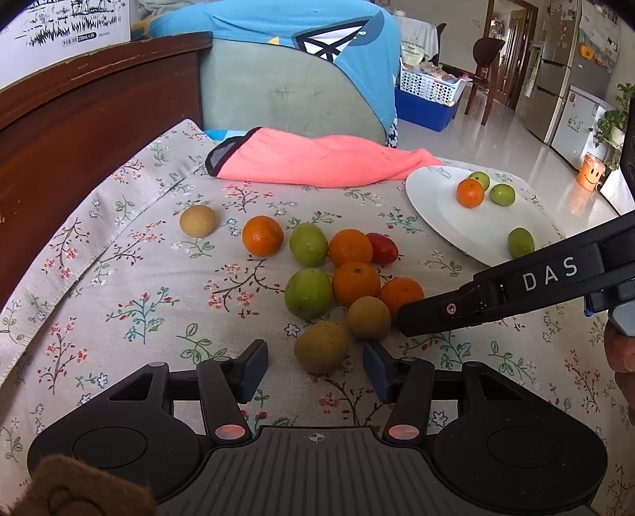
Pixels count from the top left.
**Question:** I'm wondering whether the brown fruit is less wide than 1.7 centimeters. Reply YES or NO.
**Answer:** NO.

